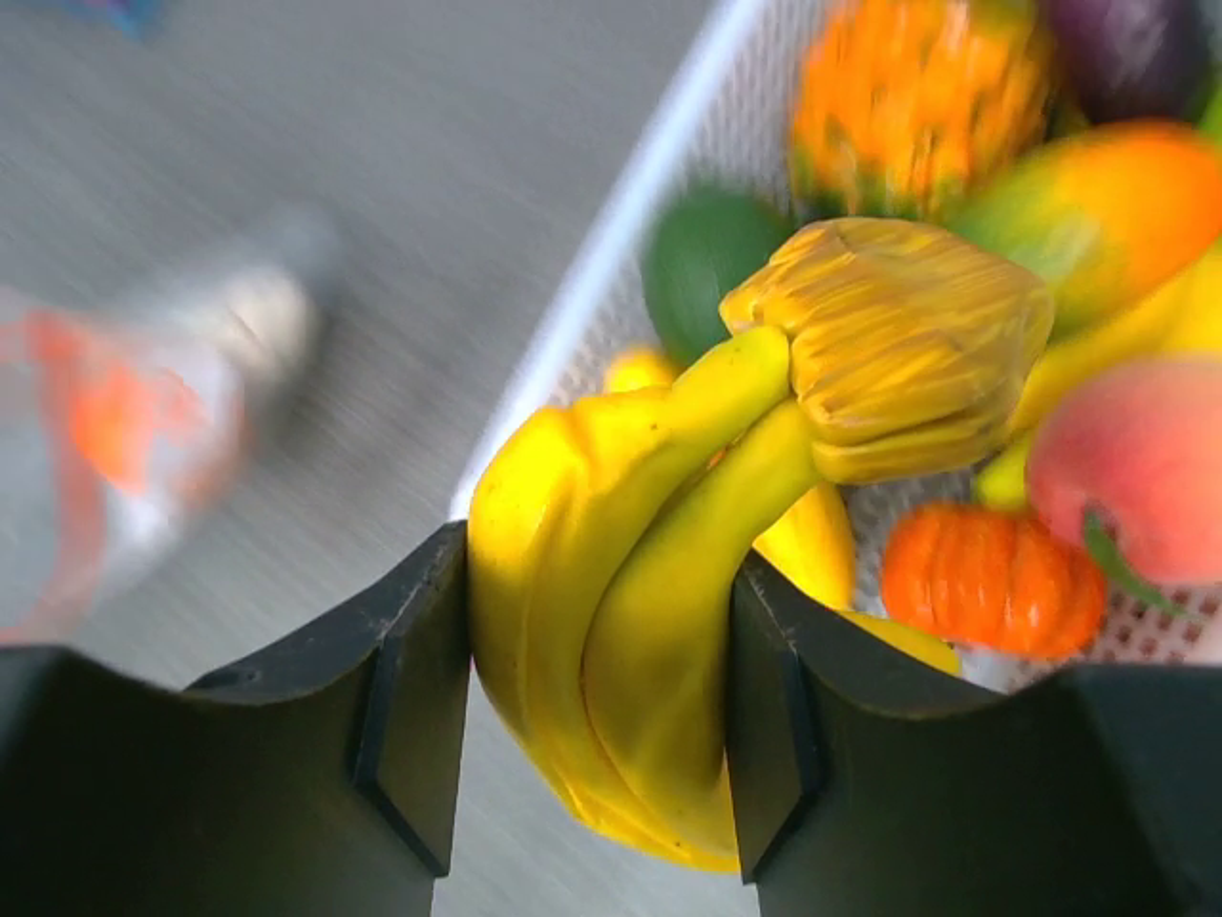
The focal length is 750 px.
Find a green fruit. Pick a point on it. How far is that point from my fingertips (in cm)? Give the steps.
Where the fingertips would meet: pixel (600, 548), depth ≈ 14.9 cm
Green fruit: pixel (718, 234), depth ≈ 27.6 cm
Ahead = object depth - fingertip depth = 27.6 - 14.9 = 12.7 cm
Right of the fingertips ≈ 4.1 cm
Down from the fingertips ≈ -10.0 cm
Total distance = √(ahead² + right² + down²) = √(12.7² + 4.1² + (-10.0)²) = 16.7 cm
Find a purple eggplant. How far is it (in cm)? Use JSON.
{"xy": [1135, 56], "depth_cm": 24.1}
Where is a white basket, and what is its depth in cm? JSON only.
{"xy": [718, 123], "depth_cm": 30.7}
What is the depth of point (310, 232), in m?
0.483
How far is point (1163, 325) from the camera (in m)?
0.243
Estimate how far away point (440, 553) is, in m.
0.123
